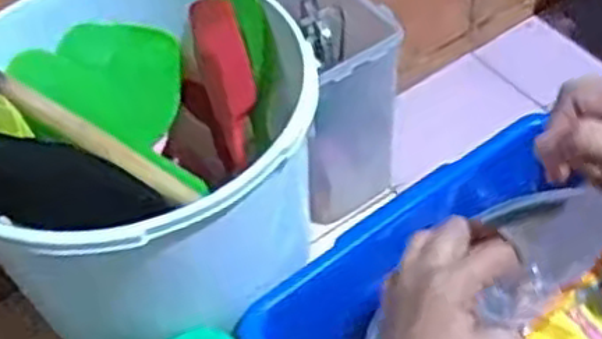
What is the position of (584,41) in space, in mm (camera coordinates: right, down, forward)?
(310, -140, 961)

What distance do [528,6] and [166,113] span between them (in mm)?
473

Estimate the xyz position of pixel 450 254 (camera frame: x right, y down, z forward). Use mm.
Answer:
(80, 45, 465)

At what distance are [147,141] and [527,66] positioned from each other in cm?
46.4

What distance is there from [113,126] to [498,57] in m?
0.473

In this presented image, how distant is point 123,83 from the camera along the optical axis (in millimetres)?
678

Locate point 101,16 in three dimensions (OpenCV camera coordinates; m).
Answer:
(-0.141, -0.108, 0.658)

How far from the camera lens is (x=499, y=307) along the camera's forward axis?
1.447 ft

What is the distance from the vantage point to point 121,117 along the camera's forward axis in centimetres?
68.4

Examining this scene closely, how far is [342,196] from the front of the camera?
801 millimetres

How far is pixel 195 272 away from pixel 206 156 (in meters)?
0.143

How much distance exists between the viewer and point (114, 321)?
0.637m

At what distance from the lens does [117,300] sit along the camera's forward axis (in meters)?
0.630

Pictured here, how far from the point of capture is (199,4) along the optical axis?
0.653m

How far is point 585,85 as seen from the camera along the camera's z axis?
0.430m

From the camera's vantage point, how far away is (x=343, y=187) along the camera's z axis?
797mm
